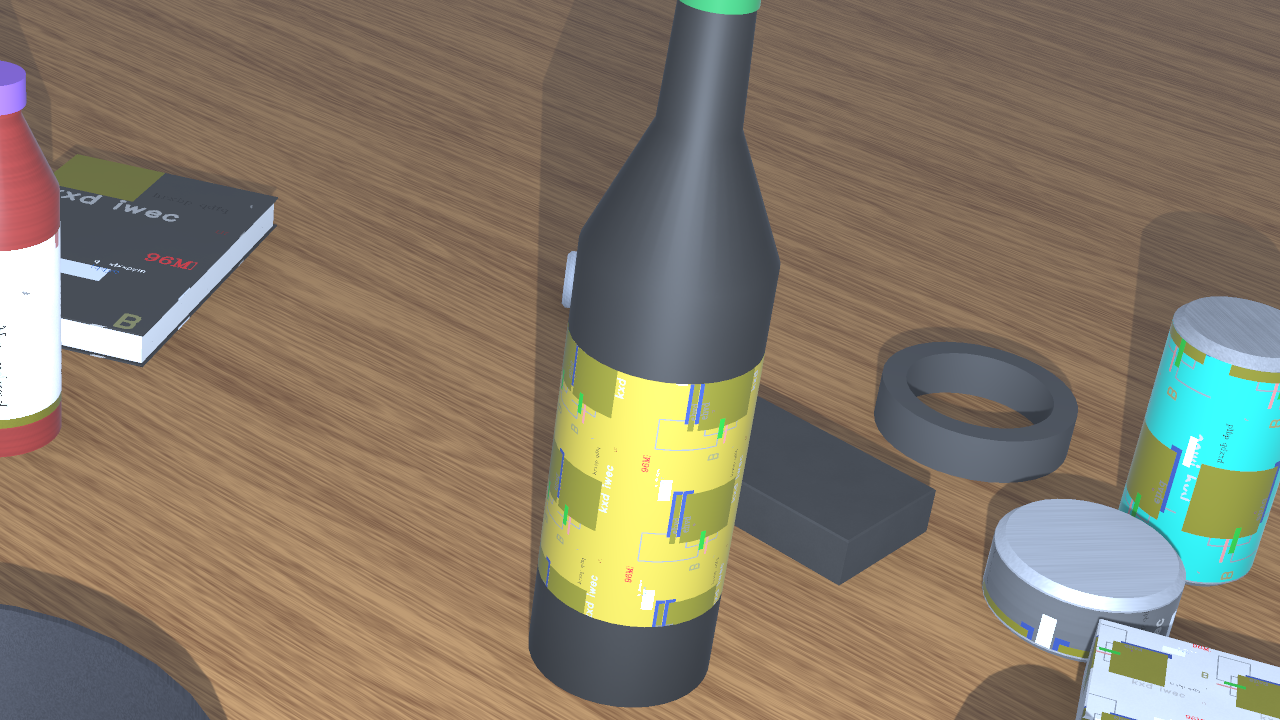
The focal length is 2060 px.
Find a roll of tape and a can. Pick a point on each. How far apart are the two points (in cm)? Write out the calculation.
Roll of tape: at (967, 441), depth ≈ 100.5 cm
Can: at (1079, 575), depth ≈ 88.6 cm
Gap in the image plane ≈ 6.1 cm
Depth gap = 100.5 − 88.6 = 11.9 cm
Total distance = √(gap in the image plane² + depth gap²) = √(6.1² + 11.9²) = 13.4 cm
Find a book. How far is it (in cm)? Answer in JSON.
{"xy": [145, 253], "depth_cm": 107.3}
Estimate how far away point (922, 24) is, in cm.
161.9
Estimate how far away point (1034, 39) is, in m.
1.622
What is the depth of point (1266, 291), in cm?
125.7
